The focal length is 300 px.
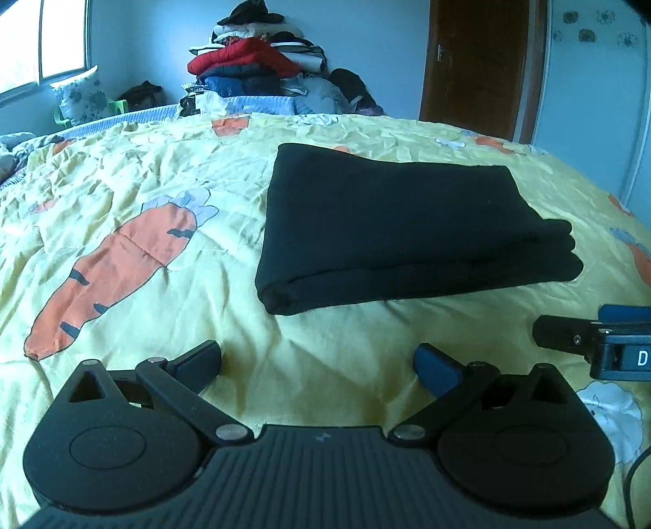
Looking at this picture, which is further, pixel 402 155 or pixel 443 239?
pixel 402 155

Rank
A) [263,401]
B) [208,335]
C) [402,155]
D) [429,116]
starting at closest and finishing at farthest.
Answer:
[263,401], [208,335], [402,155], [429,116]

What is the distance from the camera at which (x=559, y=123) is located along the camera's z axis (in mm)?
923

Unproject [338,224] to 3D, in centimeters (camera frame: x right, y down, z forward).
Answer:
(1.0, -3.1, 19.5)

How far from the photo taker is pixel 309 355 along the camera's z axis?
0.481 feet

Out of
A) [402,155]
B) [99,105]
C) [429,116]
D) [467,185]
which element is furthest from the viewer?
[429,116]

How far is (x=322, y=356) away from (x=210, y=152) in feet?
1.22

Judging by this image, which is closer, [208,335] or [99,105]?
[208,335]

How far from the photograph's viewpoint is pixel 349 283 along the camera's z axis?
0.16m

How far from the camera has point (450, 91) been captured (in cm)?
198.1

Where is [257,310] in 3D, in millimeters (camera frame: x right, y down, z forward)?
(-37, 21, 169)

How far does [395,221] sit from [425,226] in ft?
0.07

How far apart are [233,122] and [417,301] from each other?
0.57m

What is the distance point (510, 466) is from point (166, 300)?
7.47 inches

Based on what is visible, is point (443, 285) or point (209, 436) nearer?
point (209, 436)

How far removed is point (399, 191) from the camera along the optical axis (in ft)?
0.81

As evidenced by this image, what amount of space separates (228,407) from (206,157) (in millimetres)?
364

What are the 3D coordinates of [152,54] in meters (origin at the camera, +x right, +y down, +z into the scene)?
(-1.541, -1.970, 1.881)

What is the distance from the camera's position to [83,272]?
0.18m

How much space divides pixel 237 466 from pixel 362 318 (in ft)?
0.41

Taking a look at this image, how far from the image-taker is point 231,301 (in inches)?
6.81

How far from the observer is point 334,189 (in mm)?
240

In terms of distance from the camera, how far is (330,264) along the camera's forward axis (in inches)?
6.37
